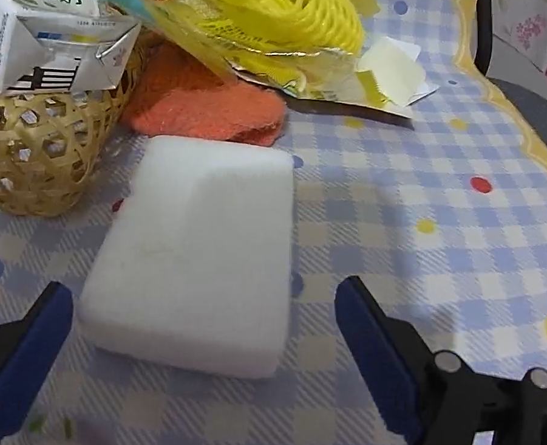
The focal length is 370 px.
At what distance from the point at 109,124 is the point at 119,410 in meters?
0.148

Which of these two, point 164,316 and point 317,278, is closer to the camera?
point 164,316

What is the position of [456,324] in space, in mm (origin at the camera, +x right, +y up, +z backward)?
(83, -46, -149)

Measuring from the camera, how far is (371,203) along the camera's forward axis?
0.643 ft

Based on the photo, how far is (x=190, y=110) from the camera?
0.659 ft

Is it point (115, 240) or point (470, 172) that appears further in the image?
point (470, 172)

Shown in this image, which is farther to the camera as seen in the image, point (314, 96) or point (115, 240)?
point (314, 96)

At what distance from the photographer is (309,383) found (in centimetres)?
13.1

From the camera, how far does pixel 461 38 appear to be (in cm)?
32.6

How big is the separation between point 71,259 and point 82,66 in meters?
0.089

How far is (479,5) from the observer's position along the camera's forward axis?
303mm

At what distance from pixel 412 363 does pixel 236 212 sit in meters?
0.087

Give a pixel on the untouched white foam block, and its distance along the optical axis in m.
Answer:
(203,253), 0.127 m

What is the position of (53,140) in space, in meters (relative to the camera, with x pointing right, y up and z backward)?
(-0.092, 0.034, -0.136)

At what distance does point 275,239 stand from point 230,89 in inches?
4.51

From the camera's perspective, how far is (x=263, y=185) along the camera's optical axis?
0.503 feet

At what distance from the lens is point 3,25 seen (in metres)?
0.099

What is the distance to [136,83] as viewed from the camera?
22.0cm
